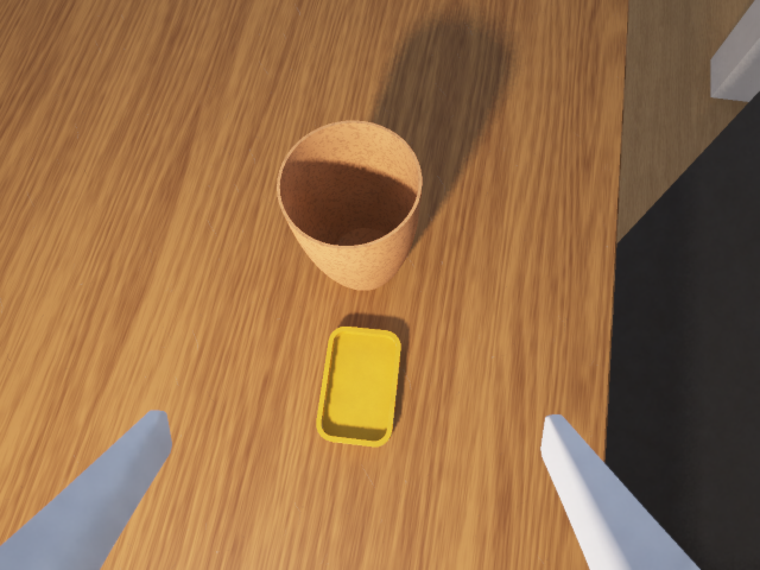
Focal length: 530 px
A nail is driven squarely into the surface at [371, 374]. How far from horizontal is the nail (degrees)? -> about 90°
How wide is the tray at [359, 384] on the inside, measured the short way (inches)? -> about 2.1 in
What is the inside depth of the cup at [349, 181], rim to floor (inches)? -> about 5.3 in
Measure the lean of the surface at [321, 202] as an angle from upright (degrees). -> about 8°
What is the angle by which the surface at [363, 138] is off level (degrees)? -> about 89°
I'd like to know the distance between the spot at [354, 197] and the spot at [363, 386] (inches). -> about 6.4 in
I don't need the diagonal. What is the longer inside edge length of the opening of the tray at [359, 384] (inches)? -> about 3.4 in
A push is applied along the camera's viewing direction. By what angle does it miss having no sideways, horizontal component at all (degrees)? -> about 19°
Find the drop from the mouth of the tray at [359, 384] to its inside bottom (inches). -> about 0.4 in
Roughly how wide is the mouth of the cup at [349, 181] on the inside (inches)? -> about 3.7 in
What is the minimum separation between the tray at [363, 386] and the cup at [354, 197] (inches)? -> about 1.3 in
